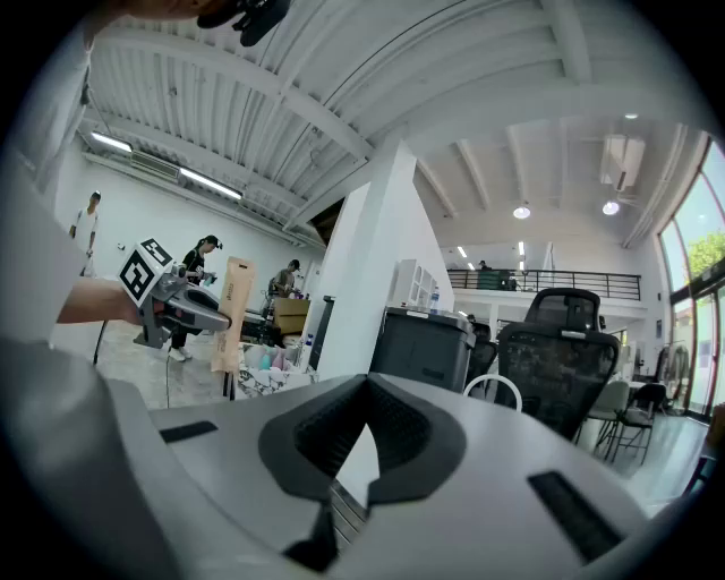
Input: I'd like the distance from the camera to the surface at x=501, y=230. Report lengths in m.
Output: 4.50 meters
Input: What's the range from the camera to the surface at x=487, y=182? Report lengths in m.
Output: 3.92 meters
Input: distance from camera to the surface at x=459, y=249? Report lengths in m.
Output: 5.81 meters
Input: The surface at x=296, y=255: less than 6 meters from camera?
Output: yes
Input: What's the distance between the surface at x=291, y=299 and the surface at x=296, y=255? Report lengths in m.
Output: 2.54 meters
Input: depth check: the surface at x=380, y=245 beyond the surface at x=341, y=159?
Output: no
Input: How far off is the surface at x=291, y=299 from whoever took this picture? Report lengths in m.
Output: 2.08 meters
